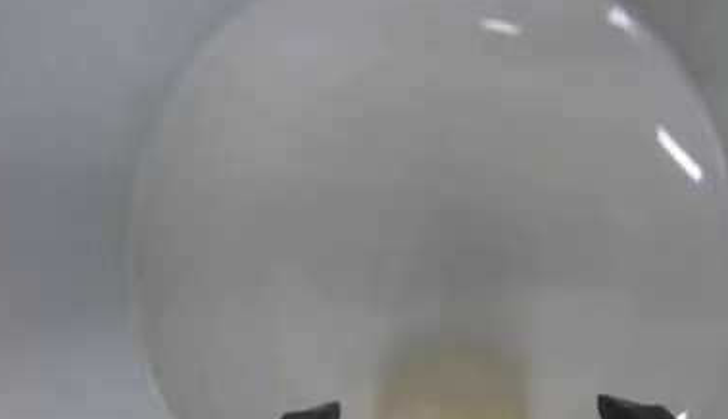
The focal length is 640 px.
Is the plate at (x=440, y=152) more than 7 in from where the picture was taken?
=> Yes.
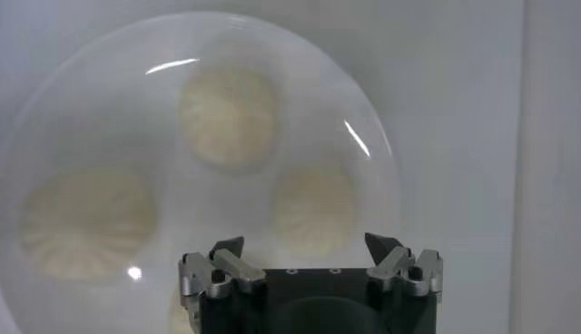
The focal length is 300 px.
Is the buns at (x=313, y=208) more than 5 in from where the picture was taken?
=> Yes.
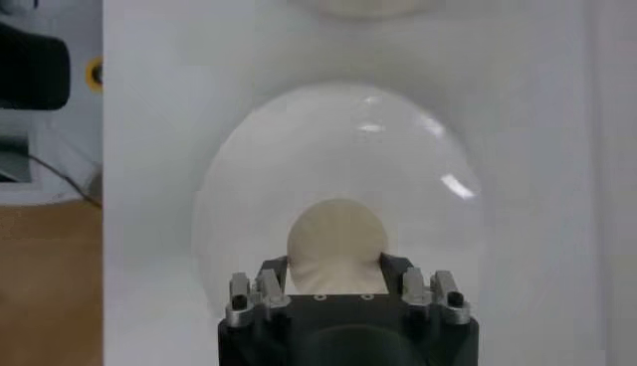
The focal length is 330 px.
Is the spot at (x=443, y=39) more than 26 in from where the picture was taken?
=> No.
